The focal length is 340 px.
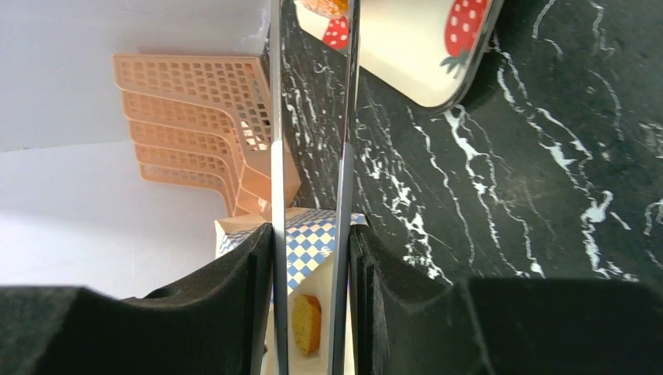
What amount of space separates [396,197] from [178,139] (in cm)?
57.0

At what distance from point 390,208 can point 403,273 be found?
0.971 feet

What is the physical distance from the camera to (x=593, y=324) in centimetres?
3.2

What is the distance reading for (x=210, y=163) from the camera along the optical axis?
819 millimetres

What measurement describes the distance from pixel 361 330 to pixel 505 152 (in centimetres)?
19.1

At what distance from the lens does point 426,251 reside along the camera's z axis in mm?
335

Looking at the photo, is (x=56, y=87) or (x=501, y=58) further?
(x=56, y=87)

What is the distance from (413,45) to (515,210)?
0.165 metres

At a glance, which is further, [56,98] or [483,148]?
[56,98]

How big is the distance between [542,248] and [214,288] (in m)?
0.227

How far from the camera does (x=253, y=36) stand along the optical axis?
0.688m

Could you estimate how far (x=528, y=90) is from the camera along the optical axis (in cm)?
21.9

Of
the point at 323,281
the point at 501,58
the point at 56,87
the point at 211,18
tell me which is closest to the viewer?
the point at 501,58

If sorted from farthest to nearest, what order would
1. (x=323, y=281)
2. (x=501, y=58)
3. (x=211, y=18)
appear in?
(x=211, y=18) > (x=323, y=281) > (x=501, y=58)

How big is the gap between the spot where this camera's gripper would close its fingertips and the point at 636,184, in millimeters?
171

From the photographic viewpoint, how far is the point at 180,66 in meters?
0.653

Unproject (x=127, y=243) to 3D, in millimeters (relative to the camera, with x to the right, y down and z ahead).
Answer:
(-496, 127, 815)

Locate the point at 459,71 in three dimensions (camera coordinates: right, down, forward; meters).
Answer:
(0.097, -0.092, 0.258)

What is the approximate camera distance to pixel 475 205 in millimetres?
272

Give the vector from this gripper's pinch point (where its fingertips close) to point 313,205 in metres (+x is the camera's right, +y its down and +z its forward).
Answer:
(-0.024, 0.008, 0.432)

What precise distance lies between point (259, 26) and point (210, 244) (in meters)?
0.543

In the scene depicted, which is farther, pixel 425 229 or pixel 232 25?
pixel 232 25

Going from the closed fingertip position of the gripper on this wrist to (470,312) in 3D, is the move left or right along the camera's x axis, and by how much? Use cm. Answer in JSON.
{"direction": "right", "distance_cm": 2.3}

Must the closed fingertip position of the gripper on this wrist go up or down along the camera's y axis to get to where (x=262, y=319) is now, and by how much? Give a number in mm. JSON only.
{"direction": "down", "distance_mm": 25}

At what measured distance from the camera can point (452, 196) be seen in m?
0.294

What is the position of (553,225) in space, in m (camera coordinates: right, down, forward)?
(0.144, 0.022, 0.218)

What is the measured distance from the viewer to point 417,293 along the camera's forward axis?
0.232 feet
